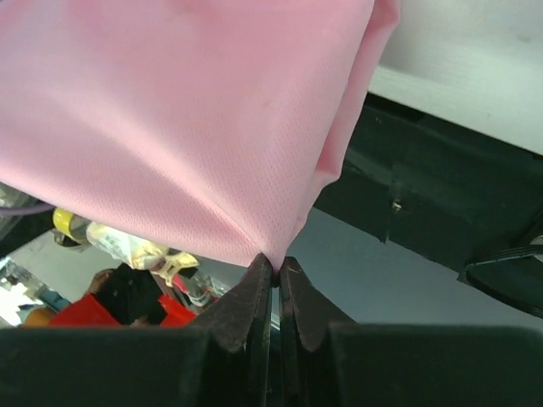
I want to know how far the spot at pixel (429, 292) is from the camera.
Options: 35.4cm | 20.8cm
35.4cm
the spot at pixel (332, 231) vs the spot at pixel (393, 27), which is further away
Options: the spot at pixel (332, 231) | the spot at pixel (393, 27)
the spot at pixel (332, 231)
Depth check: which is nearer the camera, the spot at pixel (536, 302) or the spot at pixel (393, 107)?
Options: the spot at pixel (393, 107) | the spot at pixel (536, 302)
the spot at pixel (393, 107)
Tell me the distance from the viewpoint to the spot at pixel (339, 9).
Options: 53.4cm | 17.3cm | 30.4cm
17.3cm
